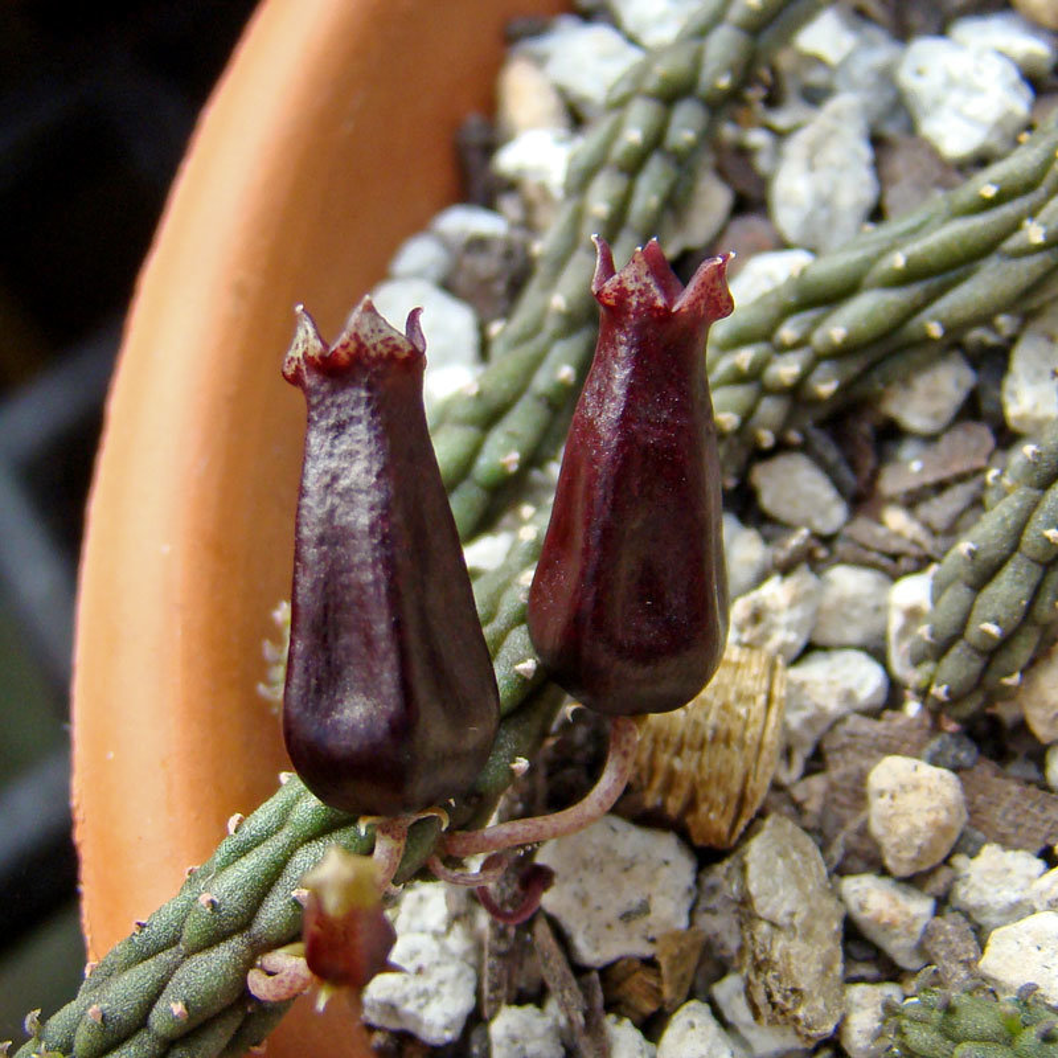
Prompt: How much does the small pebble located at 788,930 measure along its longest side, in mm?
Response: approx. 11 millimetres

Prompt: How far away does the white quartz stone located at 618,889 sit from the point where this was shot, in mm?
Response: approx. 83 millimetres

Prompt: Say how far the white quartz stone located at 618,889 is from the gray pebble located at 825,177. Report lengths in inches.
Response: approx. 1.8 inches

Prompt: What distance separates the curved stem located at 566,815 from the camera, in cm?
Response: approx. 7.3 centimetres

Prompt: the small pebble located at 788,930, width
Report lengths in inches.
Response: approx. 0.2 inches

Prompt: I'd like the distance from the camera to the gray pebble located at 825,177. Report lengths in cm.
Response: approx. 10.1 centimetres

